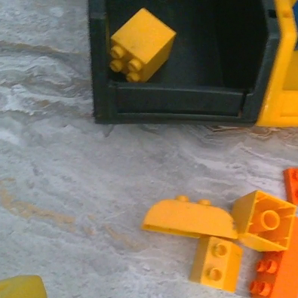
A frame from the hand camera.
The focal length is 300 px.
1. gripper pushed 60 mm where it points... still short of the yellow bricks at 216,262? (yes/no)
yes
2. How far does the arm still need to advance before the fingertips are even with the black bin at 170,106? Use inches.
5.5
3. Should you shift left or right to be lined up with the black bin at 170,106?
left
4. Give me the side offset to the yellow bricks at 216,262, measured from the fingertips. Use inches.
right by 0.6
